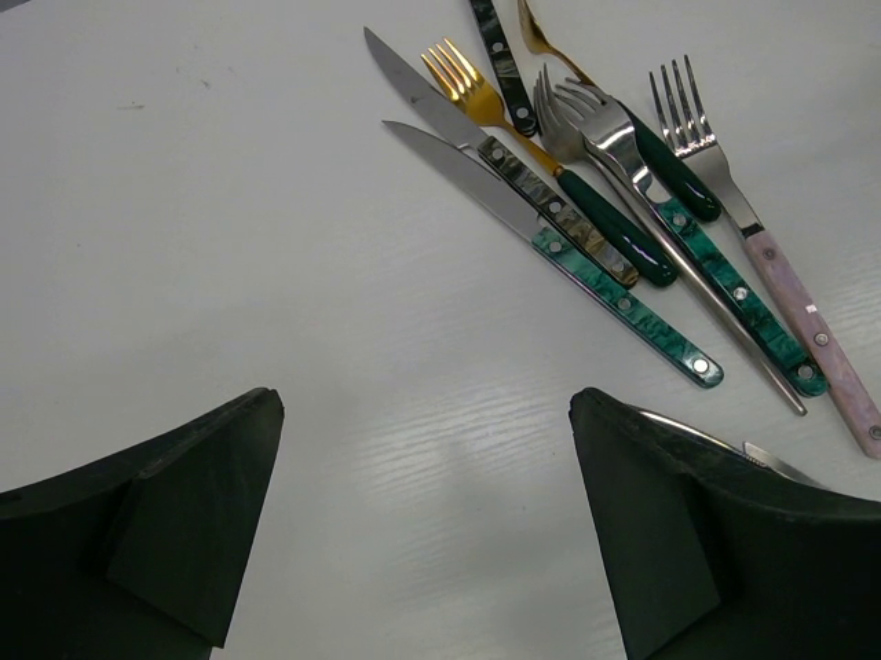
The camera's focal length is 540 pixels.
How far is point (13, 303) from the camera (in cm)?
34.9
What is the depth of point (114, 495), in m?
0.077
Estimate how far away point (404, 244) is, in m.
0.305
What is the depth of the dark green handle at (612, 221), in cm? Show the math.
Actual span: about 8.1 cm
Endpoints: (563, 172), (672, 281)
Apparent span = sqrt((672 - 563)^2 + (281 - 172)^2) = 154 px
Distance = focal length * actual span / apparent span = 540 * 8.1 / 154 = 28.4 cm
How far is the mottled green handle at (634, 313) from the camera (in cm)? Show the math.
Actual span: about 11.5 cm
Endpoints: (536, 233), (718, 383)
Apparent span = sqrt((718 - 536)^2 + (383 - 233)^2) = 236 px
Distance = focal length * actual span / apparent span = 540 * 11.5 / 236 = 26.3 cm
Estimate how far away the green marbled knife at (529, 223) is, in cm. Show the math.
Actual span: about 21.7 cm
Endpoints: (411, 126), (719, 381)
Apparent span = sqrt((719 - 411)^2 + (381 - 126)^2) = 400 px
Distance = focal length * actual span / apparent span = 540 * 21.7 / 400 = 29.3 cm
